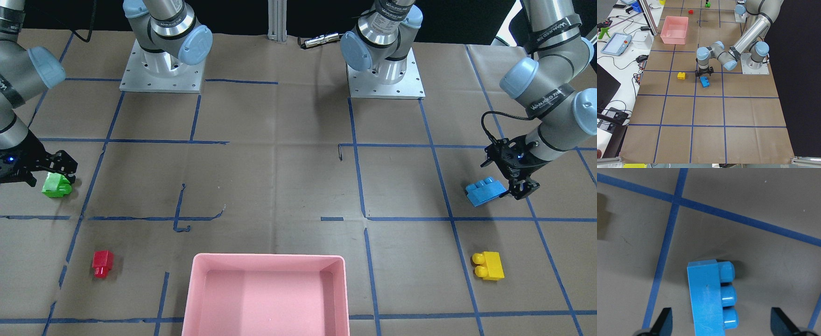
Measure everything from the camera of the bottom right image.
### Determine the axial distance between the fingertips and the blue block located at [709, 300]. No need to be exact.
Around 4 cm.

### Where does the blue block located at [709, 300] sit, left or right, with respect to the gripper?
Left.

